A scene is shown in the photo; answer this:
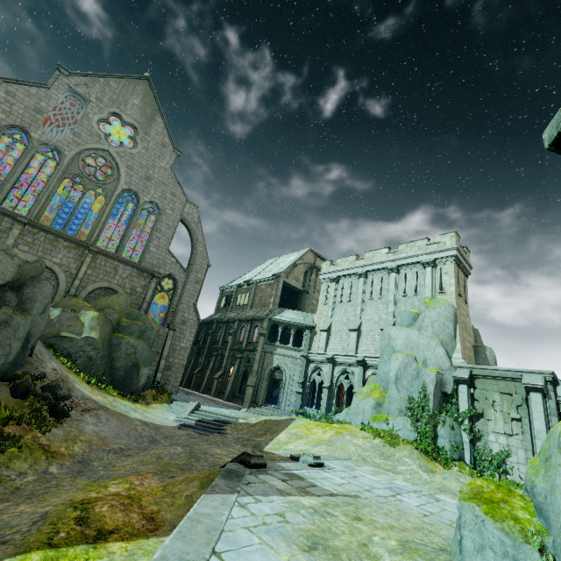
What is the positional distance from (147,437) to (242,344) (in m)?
17.0

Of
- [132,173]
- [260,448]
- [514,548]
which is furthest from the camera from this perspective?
[132,173]

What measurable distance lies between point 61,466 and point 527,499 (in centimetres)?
1337

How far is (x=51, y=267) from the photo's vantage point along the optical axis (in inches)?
883

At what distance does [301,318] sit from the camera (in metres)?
30.8

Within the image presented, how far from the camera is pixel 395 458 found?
14.3m

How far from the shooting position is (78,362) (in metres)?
18.6

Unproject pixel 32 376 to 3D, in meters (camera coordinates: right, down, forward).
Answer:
(-10.84, 4.20, 12.28)

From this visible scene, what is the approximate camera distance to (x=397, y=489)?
9953 mm

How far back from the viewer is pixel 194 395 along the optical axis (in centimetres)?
3062

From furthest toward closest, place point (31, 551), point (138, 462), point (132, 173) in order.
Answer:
1. point (132, 173)
2. point (138, 462)
3. point (31, 551)

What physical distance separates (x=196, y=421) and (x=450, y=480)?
14485 mm

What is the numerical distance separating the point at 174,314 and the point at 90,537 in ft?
81.1

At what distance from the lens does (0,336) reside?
1176 cm

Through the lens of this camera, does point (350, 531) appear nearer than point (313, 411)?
Yes

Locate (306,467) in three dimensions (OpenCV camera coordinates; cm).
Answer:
(94, 678, 1016)

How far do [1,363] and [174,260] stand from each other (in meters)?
19.2

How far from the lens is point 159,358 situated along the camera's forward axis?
2666 centimetres

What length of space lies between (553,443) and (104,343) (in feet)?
77.0

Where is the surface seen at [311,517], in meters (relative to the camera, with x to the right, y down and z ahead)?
(0.68, 5.18, 6.13)

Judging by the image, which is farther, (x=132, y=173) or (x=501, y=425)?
(x=132, y=173)

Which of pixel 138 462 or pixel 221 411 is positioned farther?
pixel 221 411

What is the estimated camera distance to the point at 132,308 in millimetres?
26219
